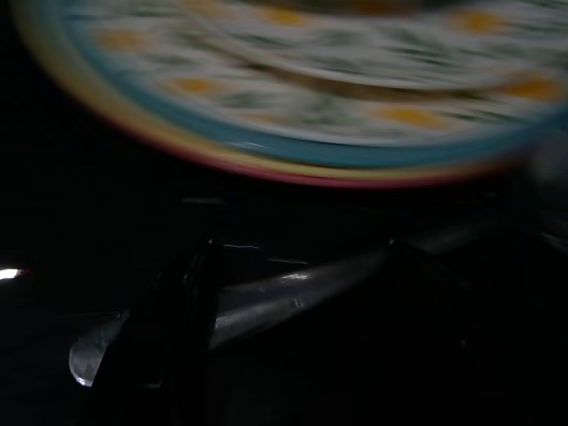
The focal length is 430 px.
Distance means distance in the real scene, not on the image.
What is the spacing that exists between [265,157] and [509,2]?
0.352ft

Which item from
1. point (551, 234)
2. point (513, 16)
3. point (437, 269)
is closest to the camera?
point (437, 269)

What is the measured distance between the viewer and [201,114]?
127mm

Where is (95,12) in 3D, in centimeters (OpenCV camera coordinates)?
(-6.5, -6.9, 14.3)

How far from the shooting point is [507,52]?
0.463ft

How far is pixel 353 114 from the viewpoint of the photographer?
0.415ft

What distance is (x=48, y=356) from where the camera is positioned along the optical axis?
0.10m

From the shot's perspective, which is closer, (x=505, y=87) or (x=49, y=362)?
(x=49, y=362)

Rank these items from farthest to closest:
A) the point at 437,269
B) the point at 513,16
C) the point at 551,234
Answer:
1. the point at 513,16
2. the point at 551,234
3. the point at 437,269

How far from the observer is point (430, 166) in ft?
0.41

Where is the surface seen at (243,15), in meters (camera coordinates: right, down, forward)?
(-0.014, -0.066, 0.141)

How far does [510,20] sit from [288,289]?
0.12 meters

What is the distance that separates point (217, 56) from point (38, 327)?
0.09 meters

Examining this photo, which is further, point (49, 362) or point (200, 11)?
point (200, 11)

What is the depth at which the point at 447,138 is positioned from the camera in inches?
4.99

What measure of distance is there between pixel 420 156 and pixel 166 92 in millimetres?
79

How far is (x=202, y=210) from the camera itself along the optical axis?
124mm

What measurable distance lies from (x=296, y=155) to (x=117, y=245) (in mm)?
57

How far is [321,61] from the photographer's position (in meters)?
0.13

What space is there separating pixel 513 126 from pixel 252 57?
0.08 meters

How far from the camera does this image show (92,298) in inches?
4.36

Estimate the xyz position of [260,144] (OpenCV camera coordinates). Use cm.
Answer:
(-0.7, -2.0, 12.3)

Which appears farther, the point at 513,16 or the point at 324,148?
the point at 513,16
